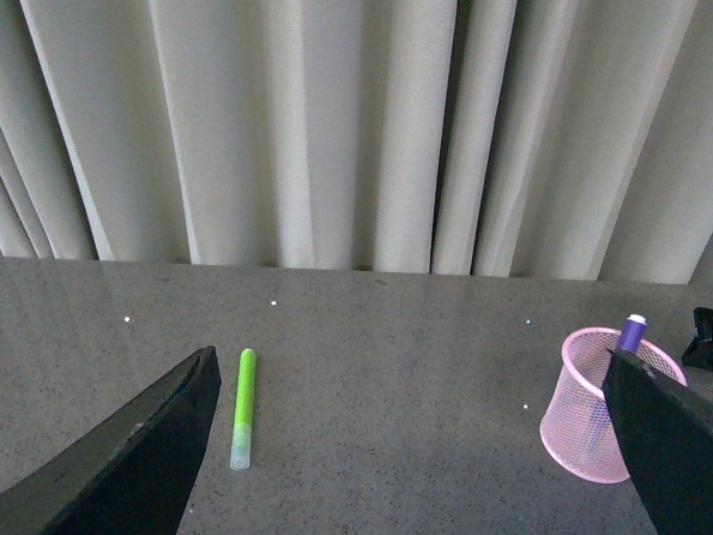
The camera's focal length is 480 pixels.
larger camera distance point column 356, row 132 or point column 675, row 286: point column 675, row 286
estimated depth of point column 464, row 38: 513 mm
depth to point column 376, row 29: 522 mm
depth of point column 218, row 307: 578 mm
